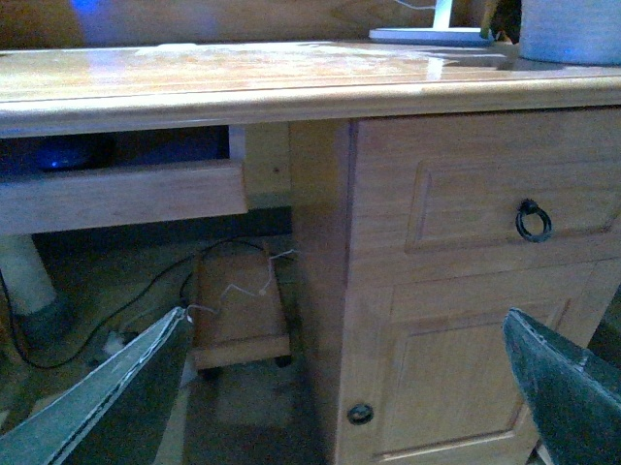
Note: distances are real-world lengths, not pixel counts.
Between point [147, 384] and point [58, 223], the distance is 30.5cm.
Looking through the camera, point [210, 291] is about 111.3cm away.
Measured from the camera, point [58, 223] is 32.3cm away.
